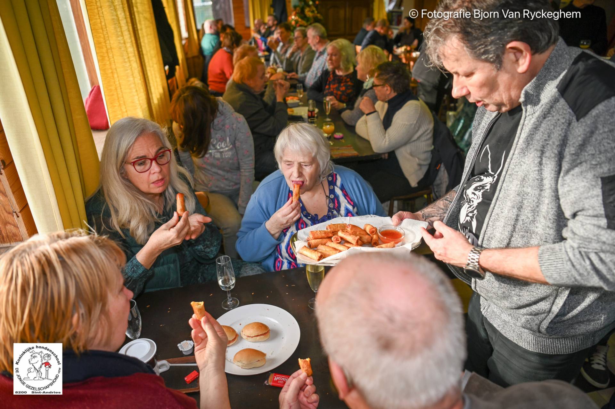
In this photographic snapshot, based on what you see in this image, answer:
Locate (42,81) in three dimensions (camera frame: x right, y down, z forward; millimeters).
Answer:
(-1230, -570, 1730)

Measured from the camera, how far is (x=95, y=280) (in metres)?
1.04

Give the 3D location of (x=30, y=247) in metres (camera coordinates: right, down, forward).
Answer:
(-0.75, 0.12, 1.01)

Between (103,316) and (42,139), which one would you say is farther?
(42,139)

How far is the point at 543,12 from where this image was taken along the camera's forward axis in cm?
122

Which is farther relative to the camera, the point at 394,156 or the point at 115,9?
the point at 394,156

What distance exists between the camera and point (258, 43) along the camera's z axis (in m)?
11.3

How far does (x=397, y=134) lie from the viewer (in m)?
3.80

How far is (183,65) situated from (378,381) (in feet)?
27.8

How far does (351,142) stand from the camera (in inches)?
166

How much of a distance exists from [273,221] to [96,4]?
2398mm

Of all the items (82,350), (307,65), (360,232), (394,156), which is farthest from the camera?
(307,65)

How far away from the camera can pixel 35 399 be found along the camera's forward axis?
0.95m

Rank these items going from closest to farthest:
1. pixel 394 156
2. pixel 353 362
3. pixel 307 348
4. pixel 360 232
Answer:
pixel 353 362
pixel 307 348
pixel 360 232
pixel 394 156

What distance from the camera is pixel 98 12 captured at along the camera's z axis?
9.95 ft

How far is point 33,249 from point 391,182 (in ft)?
11.4

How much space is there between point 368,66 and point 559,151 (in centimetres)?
464

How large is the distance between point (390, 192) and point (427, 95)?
11.1 ft

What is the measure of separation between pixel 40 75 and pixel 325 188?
5.50ft

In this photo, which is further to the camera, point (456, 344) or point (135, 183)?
point (135, 183)

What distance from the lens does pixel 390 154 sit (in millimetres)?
4082

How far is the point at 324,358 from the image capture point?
1492 millimetres

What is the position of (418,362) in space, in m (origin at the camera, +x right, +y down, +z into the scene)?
(0.22, 0.31, 0.73)
